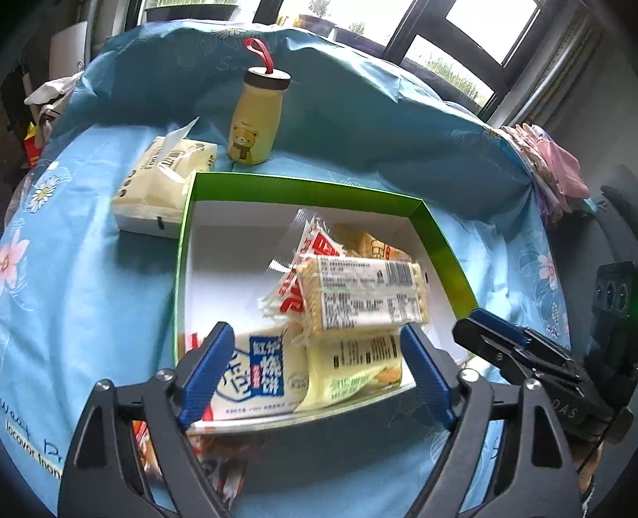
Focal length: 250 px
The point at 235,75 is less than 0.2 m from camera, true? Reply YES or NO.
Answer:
NO
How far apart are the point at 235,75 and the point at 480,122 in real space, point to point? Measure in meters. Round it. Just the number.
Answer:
0.52
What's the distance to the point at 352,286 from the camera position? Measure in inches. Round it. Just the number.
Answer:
6
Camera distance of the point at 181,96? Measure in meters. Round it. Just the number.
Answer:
0.31
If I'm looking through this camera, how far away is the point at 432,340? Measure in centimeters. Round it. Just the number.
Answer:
26
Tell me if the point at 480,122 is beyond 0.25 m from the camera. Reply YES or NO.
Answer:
YES
